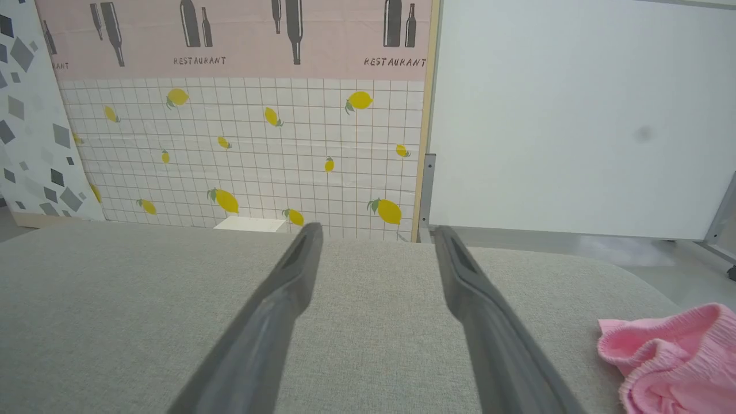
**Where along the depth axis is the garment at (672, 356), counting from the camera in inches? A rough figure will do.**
7 inches.

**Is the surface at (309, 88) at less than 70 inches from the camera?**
Yes.

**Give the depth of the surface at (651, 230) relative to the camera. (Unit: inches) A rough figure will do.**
40 inches.

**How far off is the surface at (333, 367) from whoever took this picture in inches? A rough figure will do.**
9 inches.

